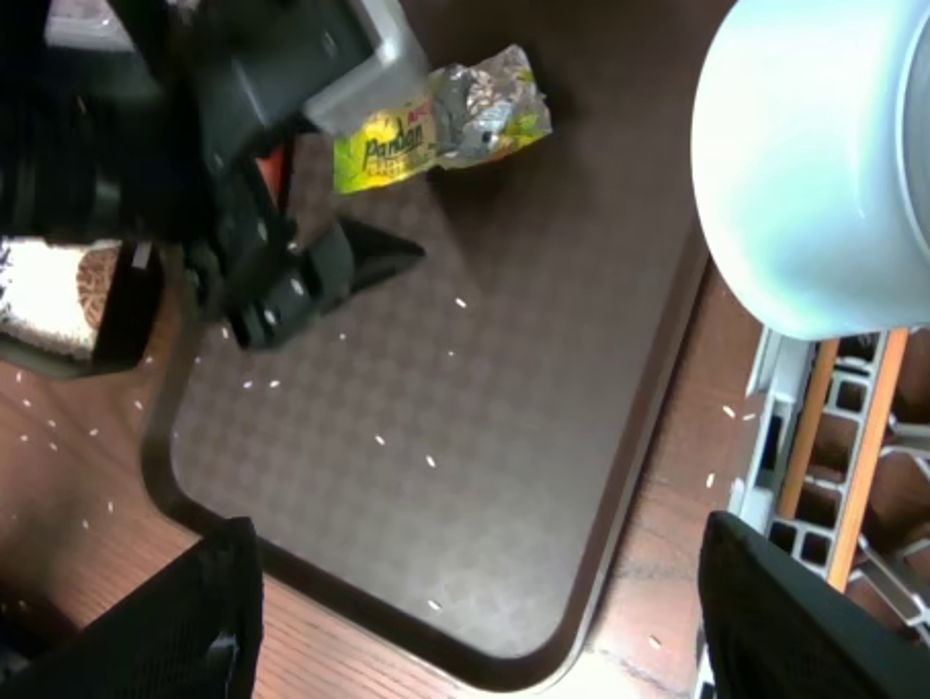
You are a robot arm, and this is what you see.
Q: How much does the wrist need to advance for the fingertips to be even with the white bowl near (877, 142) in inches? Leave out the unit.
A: 4
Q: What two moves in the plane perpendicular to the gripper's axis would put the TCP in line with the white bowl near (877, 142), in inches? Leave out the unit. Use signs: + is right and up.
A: (+4, +2)
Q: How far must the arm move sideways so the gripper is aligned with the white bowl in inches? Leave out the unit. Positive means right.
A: +4
